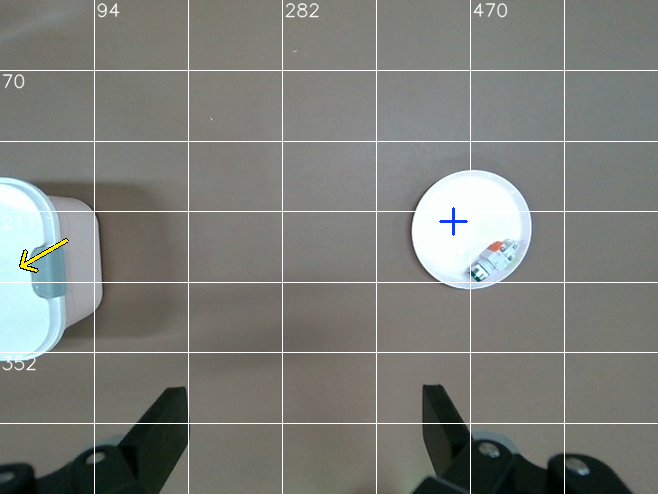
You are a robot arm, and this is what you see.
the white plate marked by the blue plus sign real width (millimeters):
187
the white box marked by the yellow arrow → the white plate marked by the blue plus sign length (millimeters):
602
